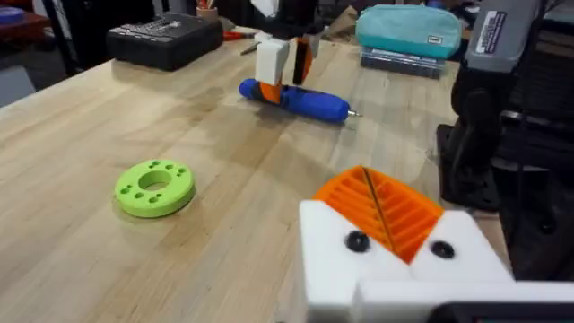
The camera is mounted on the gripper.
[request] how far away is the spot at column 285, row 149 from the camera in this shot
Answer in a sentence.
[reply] It's about 0.498 m away.
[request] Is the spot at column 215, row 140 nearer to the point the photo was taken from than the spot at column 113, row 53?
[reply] Yep.
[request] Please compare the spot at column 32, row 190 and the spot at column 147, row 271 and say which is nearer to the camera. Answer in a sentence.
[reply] Pretty sure it's the spot at column 147, row 271.
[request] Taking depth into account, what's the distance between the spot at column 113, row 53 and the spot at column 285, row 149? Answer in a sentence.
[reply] That's roughly 0.498 m.
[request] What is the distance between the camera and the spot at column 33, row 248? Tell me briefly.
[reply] 0.331 m, roughly.
